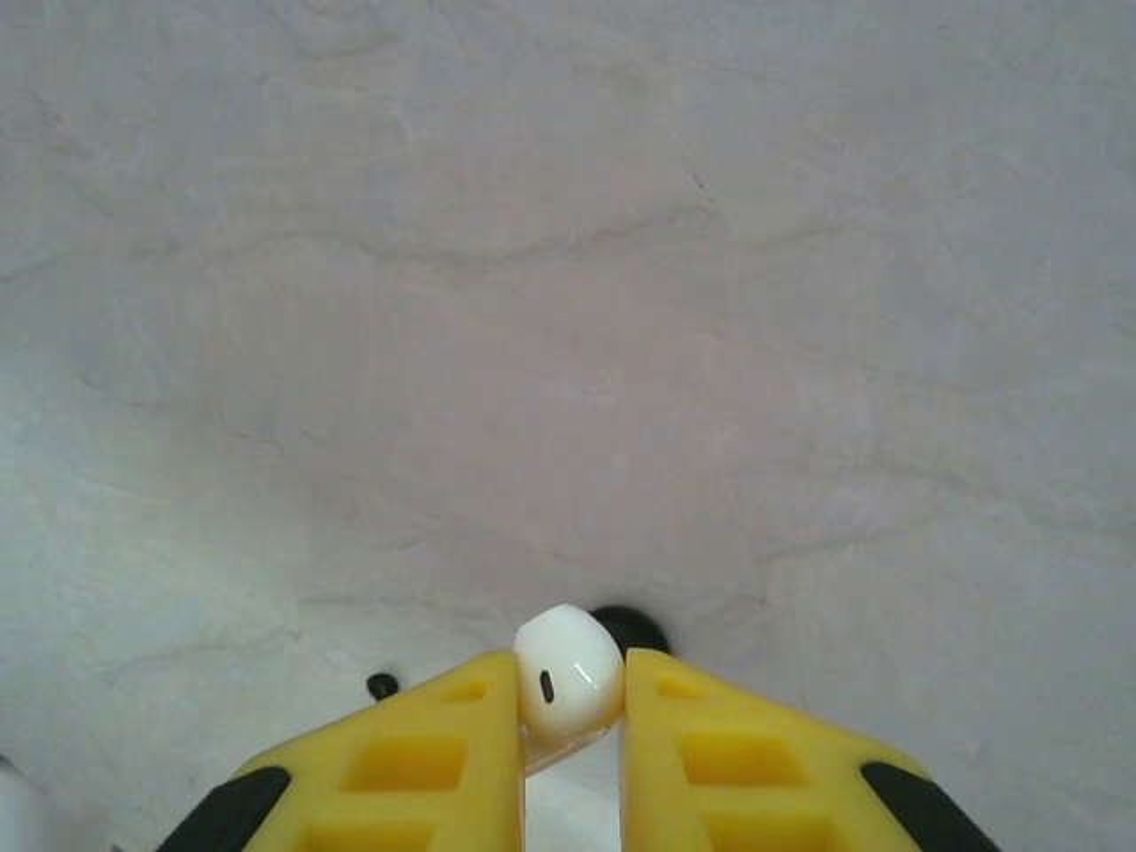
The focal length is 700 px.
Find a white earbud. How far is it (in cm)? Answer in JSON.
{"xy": [570, 657], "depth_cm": 8.7}
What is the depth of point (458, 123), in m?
0.371
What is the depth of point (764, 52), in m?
0.338
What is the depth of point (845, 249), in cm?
32.1
